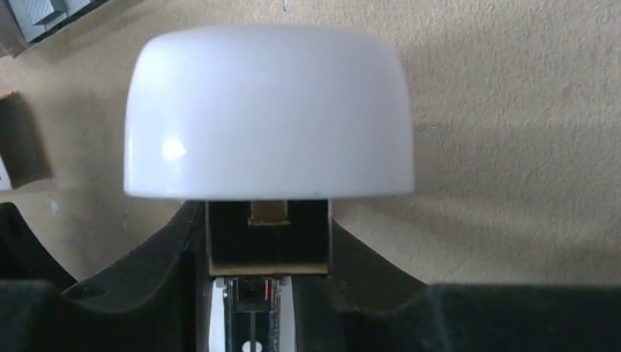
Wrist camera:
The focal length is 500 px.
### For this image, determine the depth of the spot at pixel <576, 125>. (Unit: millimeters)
130 millimeters

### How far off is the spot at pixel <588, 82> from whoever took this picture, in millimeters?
126 millimeters

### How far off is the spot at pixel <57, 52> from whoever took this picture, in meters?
0.182 meters

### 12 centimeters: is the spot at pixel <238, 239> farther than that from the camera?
No

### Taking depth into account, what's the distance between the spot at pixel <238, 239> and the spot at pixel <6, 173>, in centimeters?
14.5 centimeters

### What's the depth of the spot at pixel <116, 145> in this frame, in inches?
7.3 inches

